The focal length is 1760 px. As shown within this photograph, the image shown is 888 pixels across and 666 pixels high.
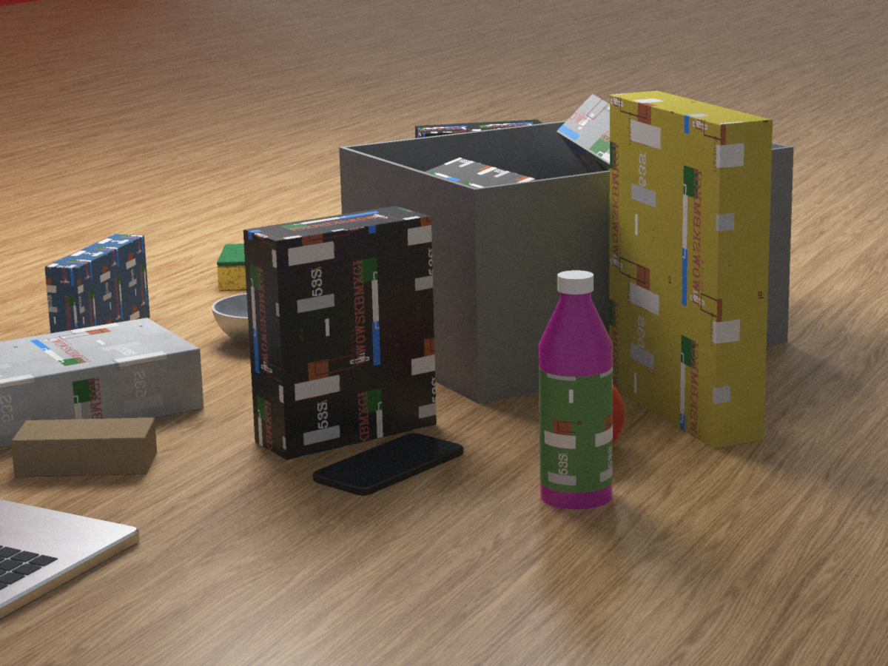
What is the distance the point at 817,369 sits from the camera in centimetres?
186.2

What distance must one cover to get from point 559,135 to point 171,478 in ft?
2.43

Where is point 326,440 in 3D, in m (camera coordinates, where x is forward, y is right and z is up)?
(1.648, -0.110, -0.101)

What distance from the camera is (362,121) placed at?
3.55 meters

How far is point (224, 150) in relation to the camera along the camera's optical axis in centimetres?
325.9

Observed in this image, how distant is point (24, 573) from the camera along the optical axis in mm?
1357

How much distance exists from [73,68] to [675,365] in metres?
3.13

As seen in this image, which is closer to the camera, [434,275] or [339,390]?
[339,390]

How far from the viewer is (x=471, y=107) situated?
3698mm

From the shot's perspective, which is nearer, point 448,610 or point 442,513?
point 448,610

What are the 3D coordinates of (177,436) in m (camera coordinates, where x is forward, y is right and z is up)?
(1.702, -0.257, -0.100)

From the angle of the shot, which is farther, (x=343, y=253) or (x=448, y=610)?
(x=343, y=253)

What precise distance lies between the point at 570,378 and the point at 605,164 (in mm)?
577

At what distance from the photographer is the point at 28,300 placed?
7.295 ft

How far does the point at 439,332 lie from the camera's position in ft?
5.99

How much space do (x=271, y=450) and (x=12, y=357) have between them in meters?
0.30

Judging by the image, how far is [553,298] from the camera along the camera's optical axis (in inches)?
70.54
